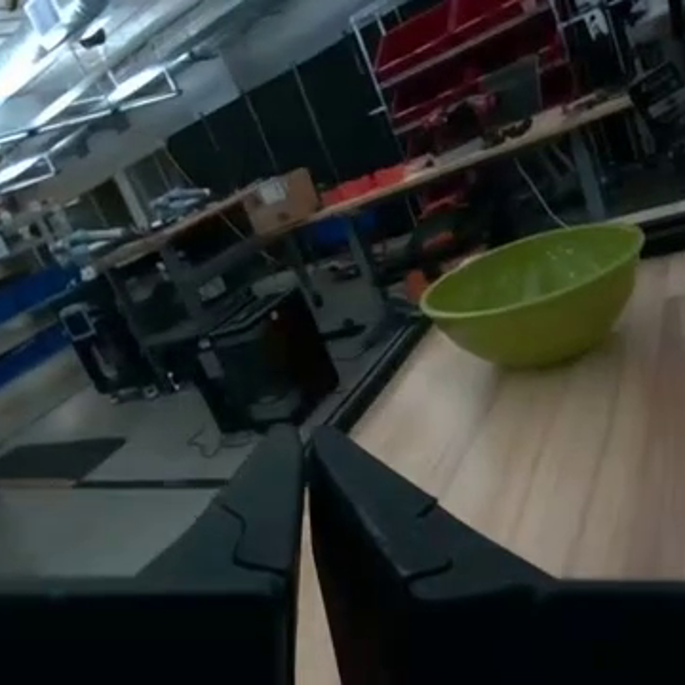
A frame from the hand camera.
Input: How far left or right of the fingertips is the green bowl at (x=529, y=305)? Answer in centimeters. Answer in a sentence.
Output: Seen from the wrist camera, the green bowl at (x=529, y=305) is offset from the fingertips by 19.3 centimeters to the right.
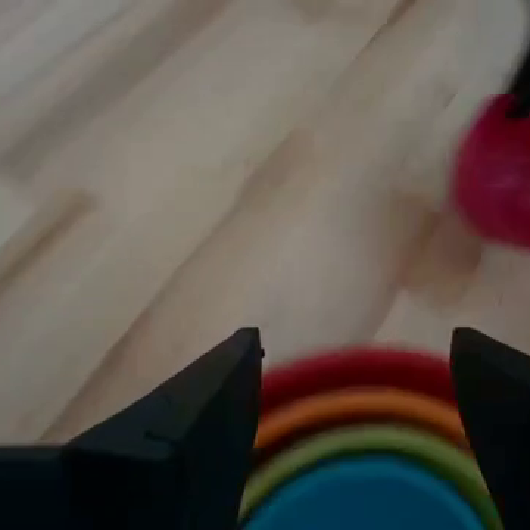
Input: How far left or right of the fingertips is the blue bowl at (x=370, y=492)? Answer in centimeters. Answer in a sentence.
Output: Seen from the wrist camera, the blue bowl at (x=370, y=492) is offset from the fingertips by 1.5 centimeters to the right.
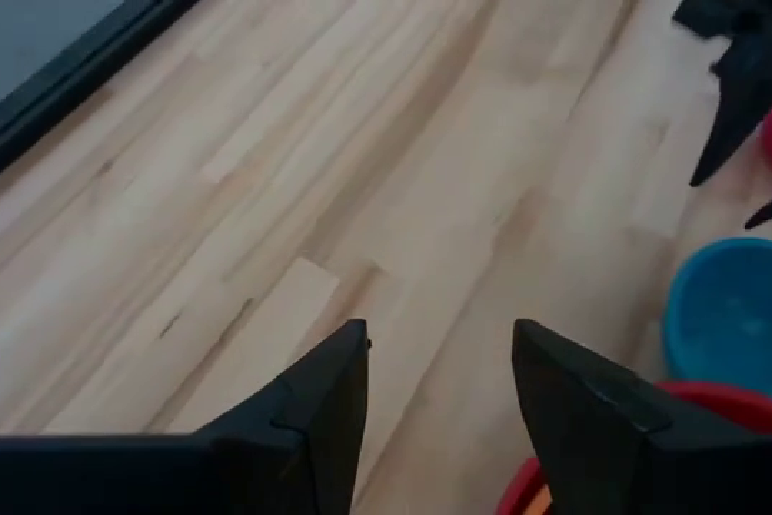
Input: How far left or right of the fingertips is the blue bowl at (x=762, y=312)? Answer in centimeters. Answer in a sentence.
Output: Seen from the wrist camera, the blue bowl at (x=762, y=312) is offset from the fingertips by 26.5 centimeters to the right.
